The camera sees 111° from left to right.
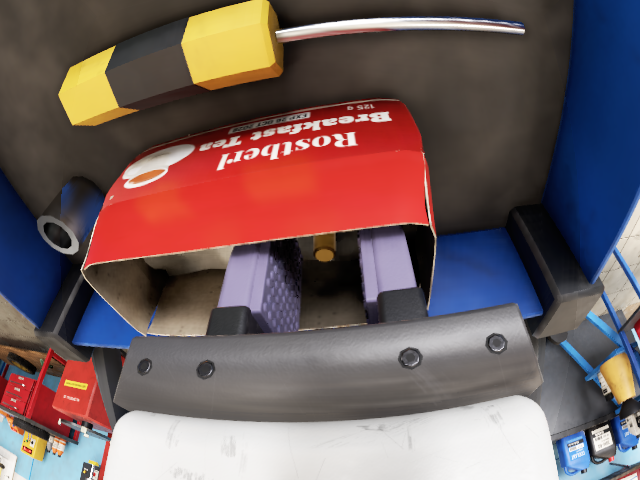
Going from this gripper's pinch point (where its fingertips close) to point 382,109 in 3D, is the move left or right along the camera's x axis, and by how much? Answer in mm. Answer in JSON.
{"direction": "right", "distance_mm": 24}

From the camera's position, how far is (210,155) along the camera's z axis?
126mm

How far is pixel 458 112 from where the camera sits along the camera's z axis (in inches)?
5.57

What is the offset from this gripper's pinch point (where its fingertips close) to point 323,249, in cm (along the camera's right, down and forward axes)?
(-0.1, 1.0, -1.3)

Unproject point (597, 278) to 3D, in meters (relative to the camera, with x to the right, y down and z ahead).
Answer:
(0.148, 0.021, 0.132)

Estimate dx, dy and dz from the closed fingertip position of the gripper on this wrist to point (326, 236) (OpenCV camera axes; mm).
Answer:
(0, 6, -9)

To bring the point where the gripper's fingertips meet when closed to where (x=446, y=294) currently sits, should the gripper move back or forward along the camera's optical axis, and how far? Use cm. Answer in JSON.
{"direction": "forward", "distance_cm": 3.9}

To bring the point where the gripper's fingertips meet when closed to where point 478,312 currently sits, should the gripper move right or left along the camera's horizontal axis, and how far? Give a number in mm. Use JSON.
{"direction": "right", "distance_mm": 31}

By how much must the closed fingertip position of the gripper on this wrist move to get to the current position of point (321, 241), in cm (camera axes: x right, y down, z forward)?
(-0.2, 0.7, -1.1)

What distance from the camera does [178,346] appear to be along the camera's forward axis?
0.233ft

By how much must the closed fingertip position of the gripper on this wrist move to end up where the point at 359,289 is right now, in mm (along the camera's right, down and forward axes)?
(15, 28, 11)

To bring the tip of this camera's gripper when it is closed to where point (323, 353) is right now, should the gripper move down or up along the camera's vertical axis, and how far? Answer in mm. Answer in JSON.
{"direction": "down", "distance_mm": 30}

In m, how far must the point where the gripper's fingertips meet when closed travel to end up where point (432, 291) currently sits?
0.082

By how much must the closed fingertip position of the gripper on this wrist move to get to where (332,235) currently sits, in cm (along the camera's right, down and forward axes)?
(0.3, 0.5, -0.7)

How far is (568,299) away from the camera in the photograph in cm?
13.2

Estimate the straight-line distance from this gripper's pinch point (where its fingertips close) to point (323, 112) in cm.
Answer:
4.8

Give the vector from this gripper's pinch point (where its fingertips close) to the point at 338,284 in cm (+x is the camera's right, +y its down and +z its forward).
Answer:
(0.6, 2.7, 1.7)
